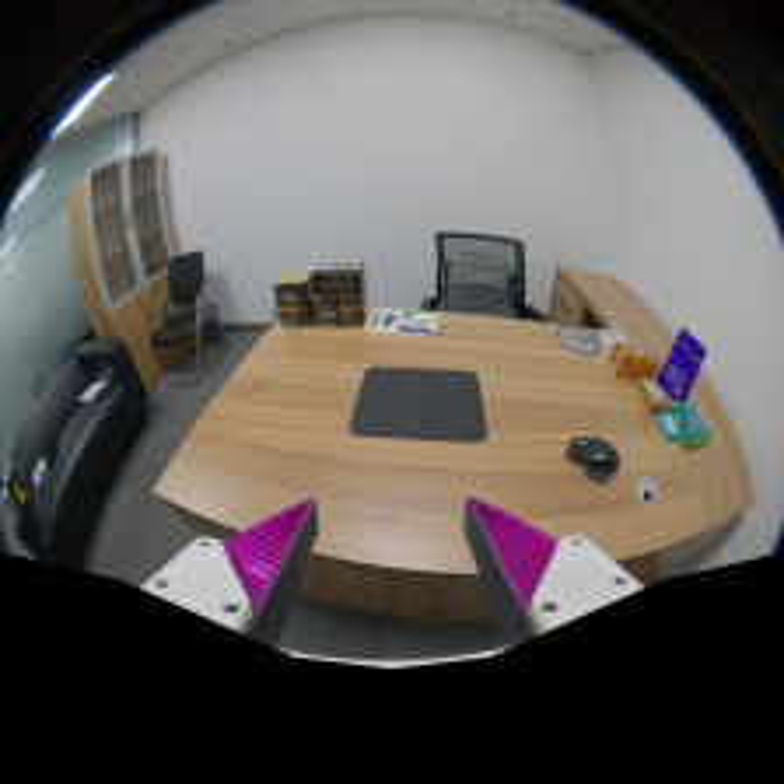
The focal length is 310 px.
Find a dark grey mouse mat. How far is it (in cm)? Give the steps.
Location: (421, 404)
Opposite edges: (355, 404), (481, 404)
Size in the image = 481 - 355 = 126 px
True size ≈ 25.9 cm
Depth = focal length * true size / size in the image = 310 * 25.9 / 126 = 63.7 cm
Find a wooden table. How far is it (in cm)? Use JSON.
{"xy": [316, 449], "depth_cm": 53.6}
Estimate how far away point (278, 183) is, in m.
1.583
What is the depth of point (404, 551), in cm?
39.2
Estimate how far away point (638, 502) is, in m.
0.398
